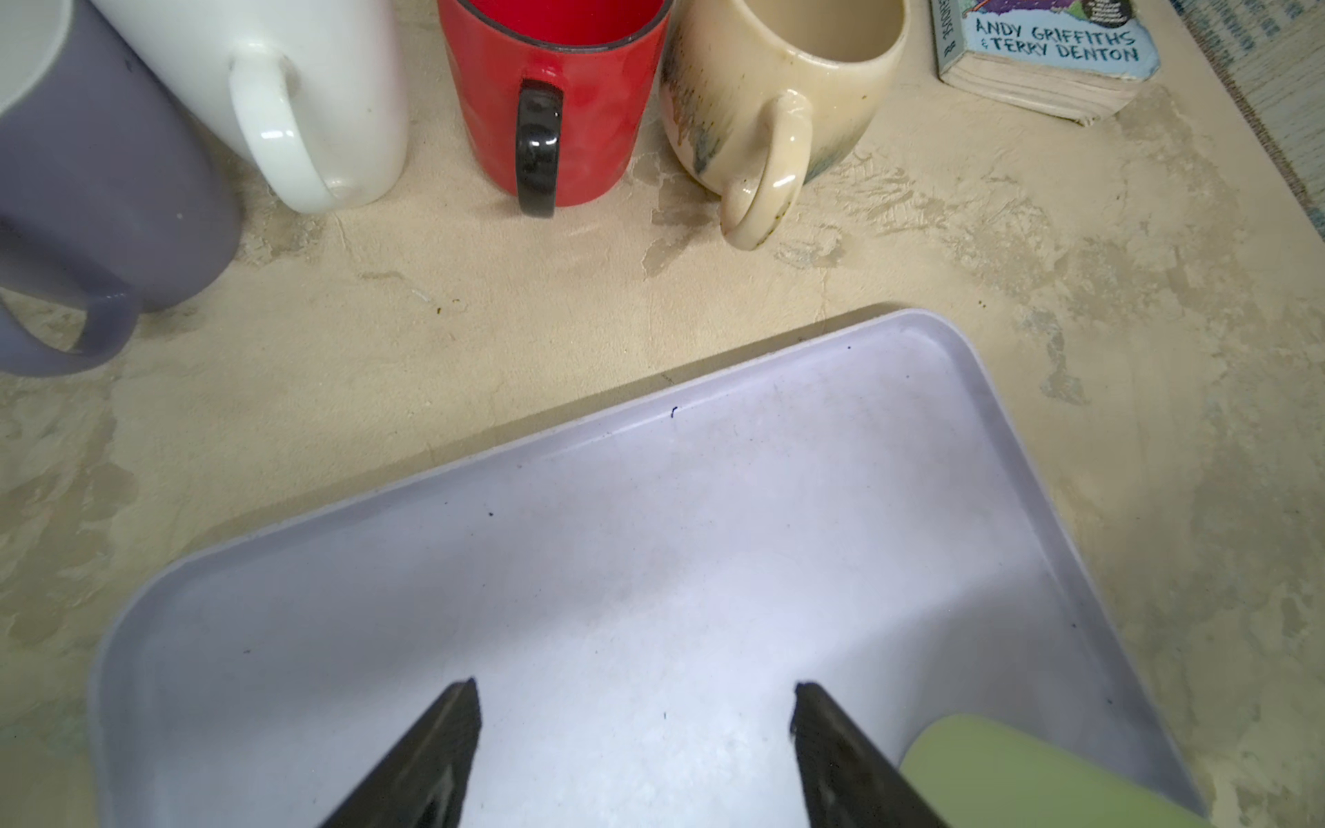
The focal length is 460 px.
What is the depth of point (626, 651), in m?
0.186
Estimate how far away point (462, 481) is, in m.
0.189
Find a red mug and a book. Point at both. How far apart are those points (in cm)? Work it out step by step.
Red mug: pixel (554, 64), depth ~ 15.5 cm
Book: pixel (1065, 58), depth ~ 30.2 cm
Difference in the image plane ~ 32.4 cm
Depth difference = 30.2 - 15.5 = 14.7 cm
Straight-line distance = sqrt(difference in the image plane**2 + depth difference**2) = sqrt(32.4**2 + 14.7**2) = 35.6 cm
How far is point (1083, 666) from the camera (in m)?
0.222
